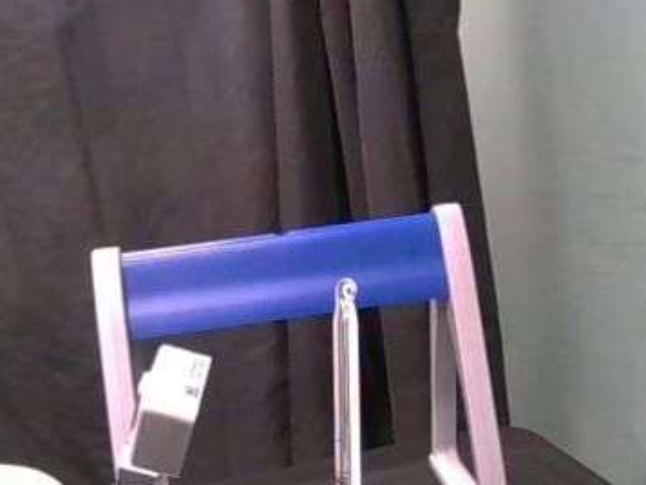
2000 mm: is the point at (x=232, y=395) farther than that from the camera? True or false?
False.
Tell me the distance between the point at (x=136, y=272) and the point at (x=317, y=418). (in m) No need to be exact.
0.63 m.
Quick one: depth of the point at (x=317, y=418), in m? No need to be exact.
1.12 m.
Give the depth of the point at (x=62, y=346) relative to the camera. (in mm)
1273 mm.
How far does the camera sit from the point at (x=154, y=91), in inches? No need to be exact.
48 in.
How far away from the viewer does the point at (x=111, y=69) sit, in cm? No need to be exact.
121 cm.
